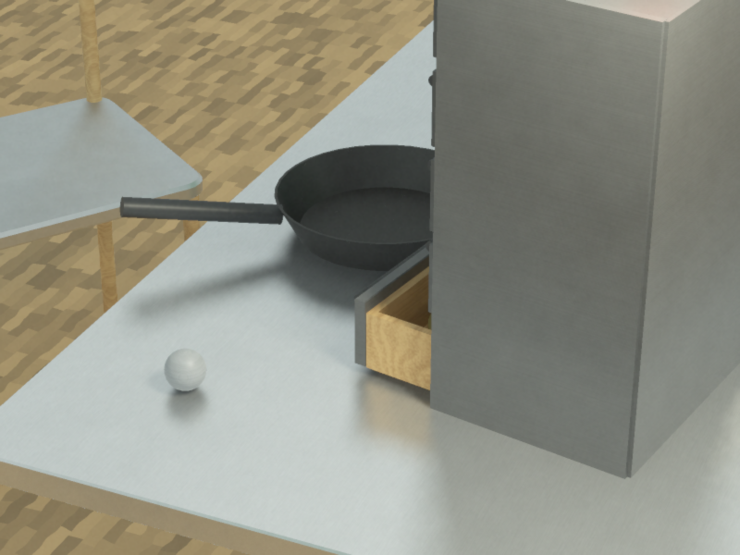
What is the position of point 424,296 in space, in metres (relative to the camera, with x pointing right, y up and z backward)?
(0.053, -0.018, -1.802)

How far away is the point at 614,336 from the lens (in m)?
1.558

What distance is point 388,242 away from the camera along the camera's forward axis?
6.240ft

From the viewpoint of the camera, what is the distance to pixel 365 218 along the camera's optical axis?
203.8cm

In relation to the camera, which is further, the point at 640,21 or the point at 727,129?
the point at 727,129

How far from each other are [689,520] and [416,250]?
0.477 metres

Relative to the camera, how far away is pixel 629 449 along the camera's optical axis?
1605 mm

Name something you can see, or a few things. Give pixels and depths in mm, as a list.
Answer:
- pan (333, 205): 2065 mm

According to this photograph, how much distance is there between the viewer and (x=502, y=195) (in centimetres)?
156.4

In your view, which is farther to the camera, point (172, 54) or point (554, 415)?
point (172, 54)

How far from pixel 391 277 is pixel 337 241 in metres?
0.162

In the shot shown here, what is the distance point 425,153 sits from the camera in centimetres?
209.7

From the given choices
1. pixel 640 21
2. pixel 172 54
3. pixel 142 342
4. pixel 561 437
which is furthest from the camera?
pixel 172 54

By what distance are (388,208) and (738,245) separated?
1.609 feet

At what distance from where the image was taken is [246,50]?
4.718m

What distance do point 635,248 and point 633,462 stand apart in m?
0.211

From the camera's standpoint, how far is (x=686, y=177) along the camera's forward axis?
5.021ft

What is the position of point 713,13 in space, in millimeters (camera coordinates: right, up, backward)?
(275, 211, -1480)
